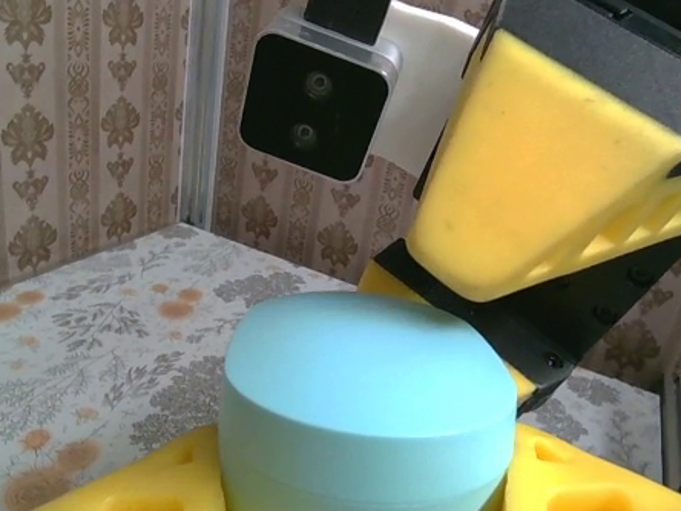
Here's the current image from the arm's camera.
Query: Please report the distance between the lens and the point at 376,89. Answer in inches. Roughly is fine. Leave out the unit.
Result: 7
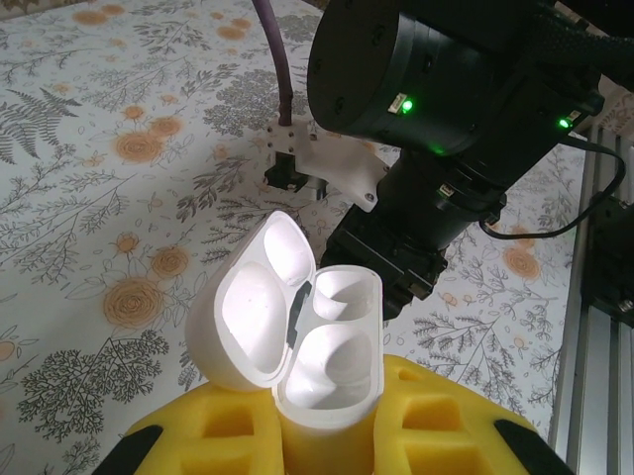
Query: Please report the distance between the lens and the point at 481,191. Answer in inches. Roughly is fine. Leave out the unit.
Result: 8
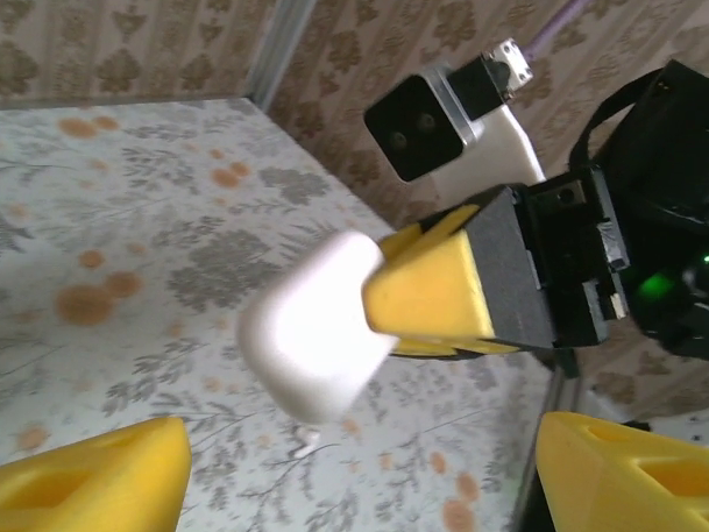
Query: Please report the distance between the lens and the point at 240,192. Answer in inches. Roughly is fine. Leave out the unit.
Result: 24
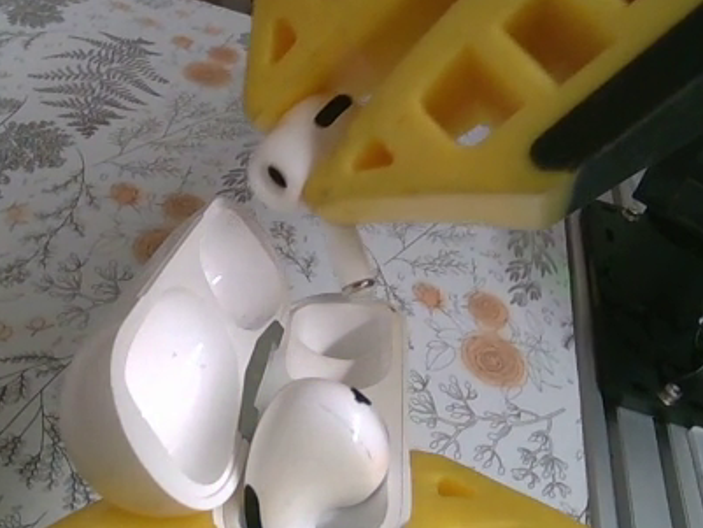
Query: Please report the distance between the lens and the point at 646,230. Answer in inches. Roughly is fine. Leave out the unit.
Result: 17
